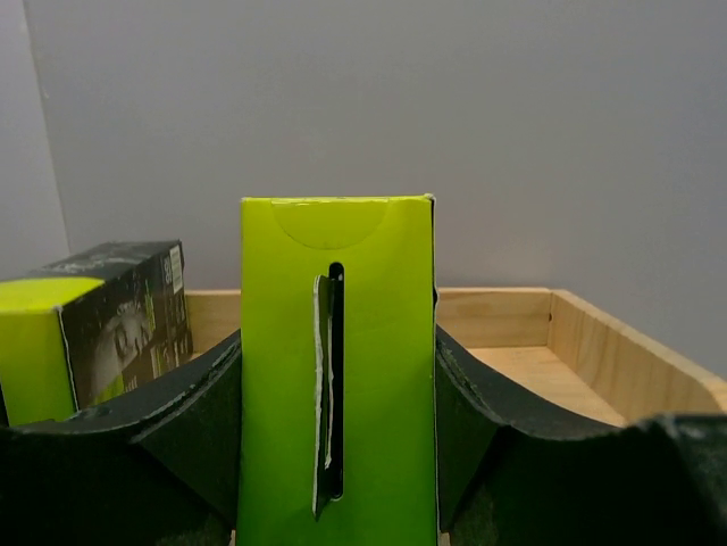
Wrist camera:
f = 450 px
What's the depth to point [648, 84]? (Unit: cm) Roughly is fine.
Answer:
36 centimeters
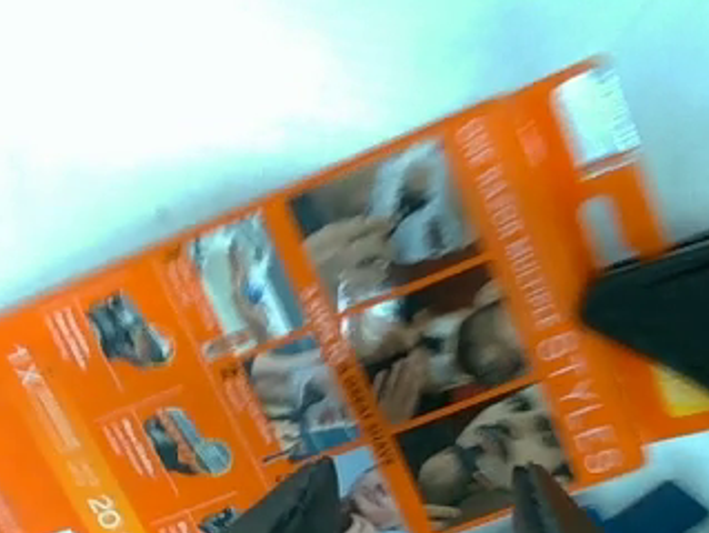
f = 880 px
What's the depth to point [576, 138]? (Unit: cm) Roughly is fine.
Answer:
21 centimeters
